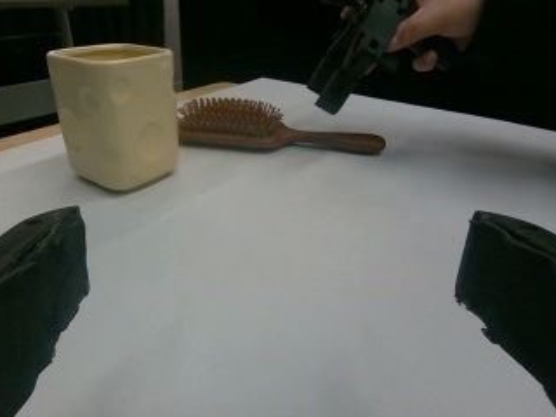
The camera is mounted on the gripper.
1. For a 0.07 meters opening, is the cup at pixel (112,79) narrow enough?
no
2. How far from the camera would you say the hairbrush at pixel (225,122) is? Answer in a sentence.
From the viewpoint of this photo, the hairbrush at pixel (225,122) is 40.1 centimeters away.
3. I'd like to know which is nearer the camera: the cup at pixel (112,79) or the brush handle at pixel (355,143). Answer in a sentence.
Weighing the cup at pixel (112,79) against the brush handle at pixel (355,143) for camera distance, the nearer is the cup.
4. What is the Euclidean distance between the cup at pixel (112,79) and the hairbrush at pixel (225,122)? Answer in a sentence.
The actual distance between the cup at pixel (112,79) and the hairbrush at pixel (225,122) is close to 14.9 centimeters.
